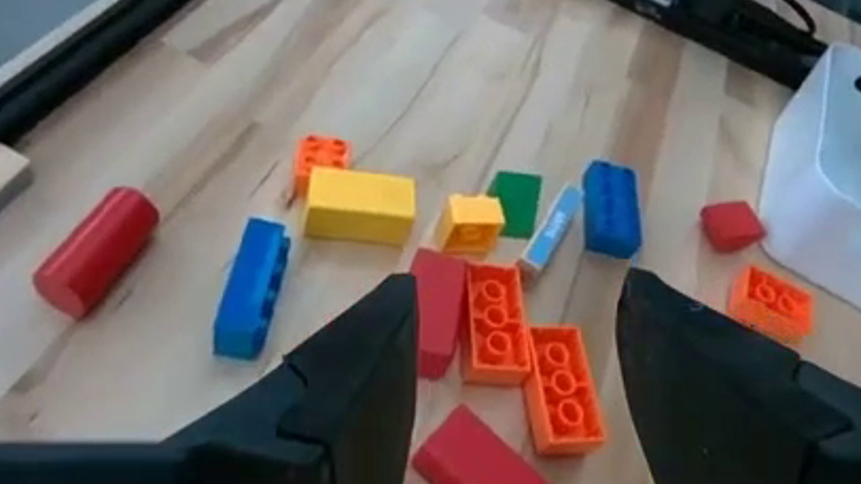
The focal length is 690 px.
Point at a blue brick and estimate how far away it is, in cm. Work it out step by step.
Location: (244, 310)
Endpoints: (232, 355), (271, 220)
Apparent size = sqrt((271 - 232)**2 + (355 - 220)**2) = 141 px
True size ~ 7.0 cm
Distance = focal length * true size / apparent size = 690 * 7.0 / 141 = 34.3 cm
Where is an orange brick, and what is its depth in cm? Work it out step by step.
Location: (565, 419)
Endpoints: (545, 326), (573, 453)
Apparent size = sqrt((573 - 545)**2 + (453 - 326)**2) = 130 px
True size ~ 6.9 cm
Distance = focal length * true size / apparent size = 690 * 6.9 / 130 = 36.6 cm
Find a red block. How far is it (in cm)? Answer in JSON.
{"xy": [480, 476], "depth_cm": 31.3}
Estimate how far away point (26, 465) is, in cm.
3.6
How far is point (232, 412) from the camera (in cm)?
6.4
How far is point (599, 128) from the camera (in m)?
0.534
